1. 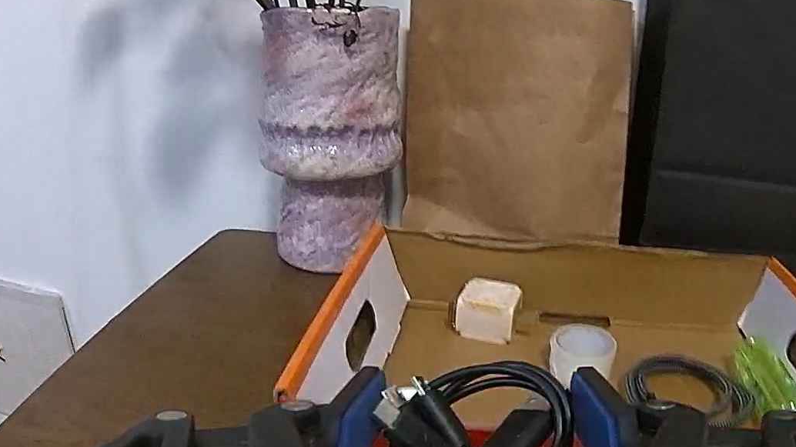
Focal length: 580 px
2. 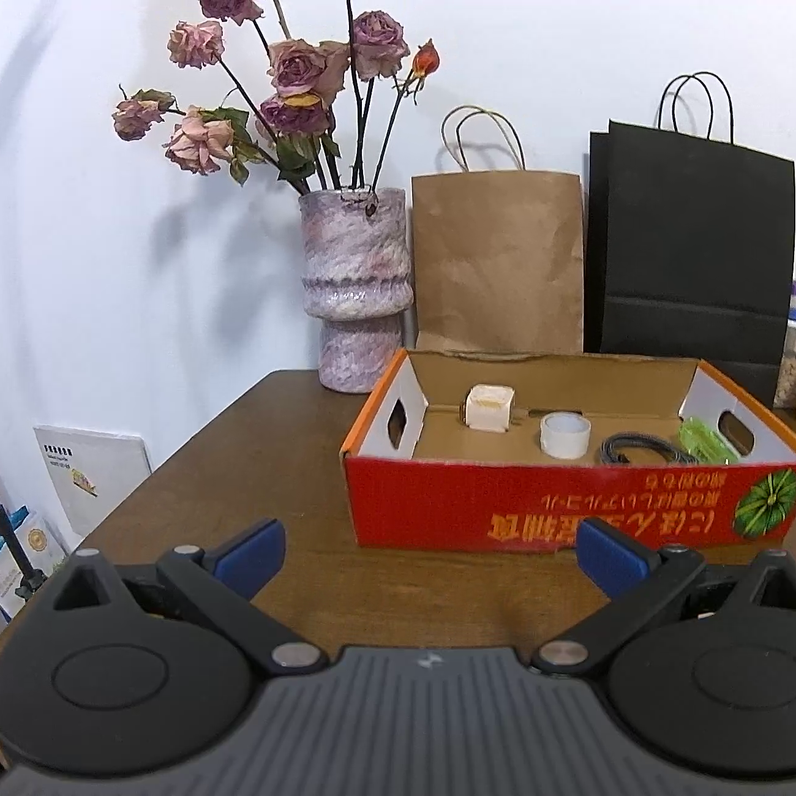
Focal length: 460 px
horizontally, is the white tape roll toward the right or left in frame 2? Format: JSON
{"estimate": "right"}
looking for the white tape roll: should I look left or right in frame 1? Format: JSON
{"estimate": "right"}
